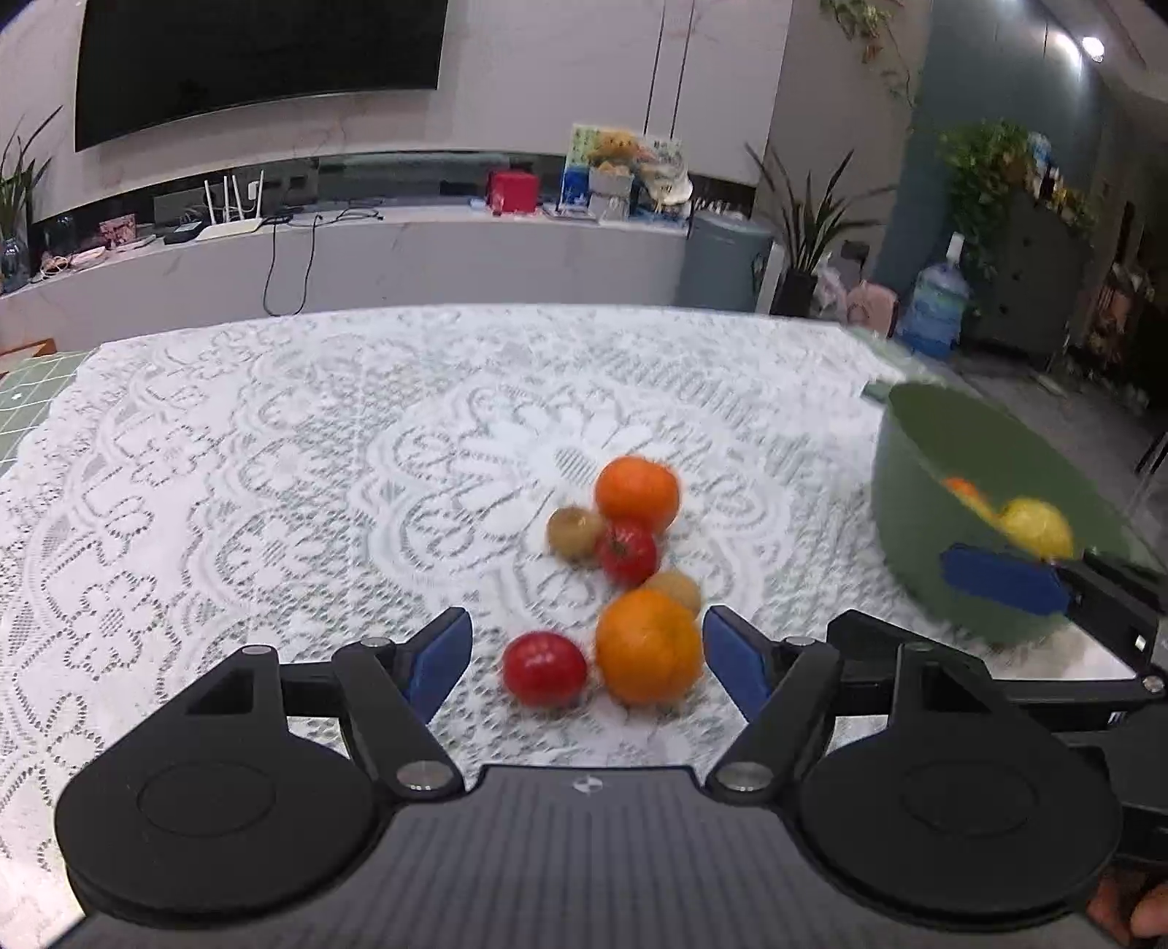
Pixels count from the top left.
By my estimate, the green bowl at (939, 433) is 13in from the camera.
Between the yellow fruit at (1036, 525) and the red fruit at (545, 667), the one lying at greater depth is the yellow fruit.
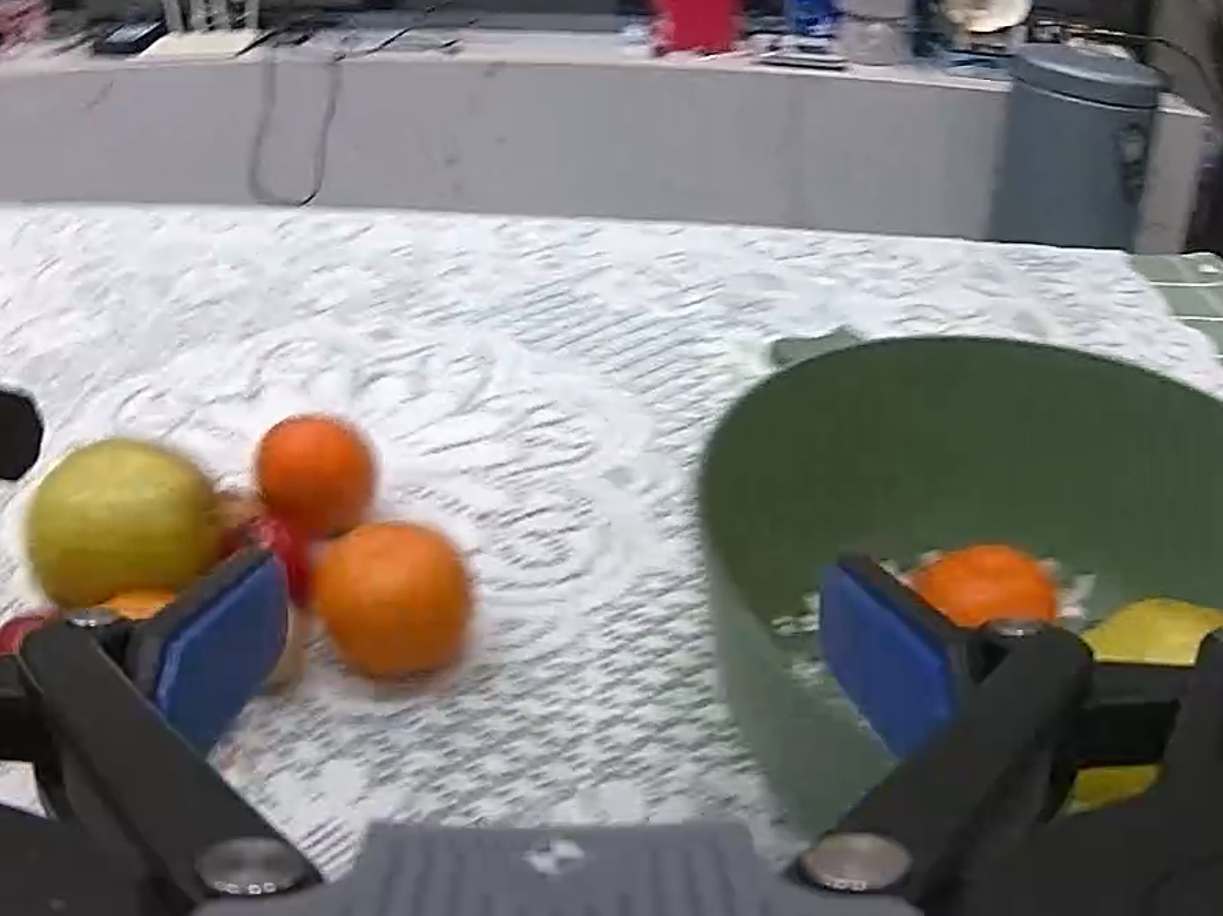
By my estimate, the yellow fruit at (117, 517) is 11in from the camera.
Between the grey bin at (1080, 107) and the orange at (392, 586), the one lying at greater depth is the grey bin.
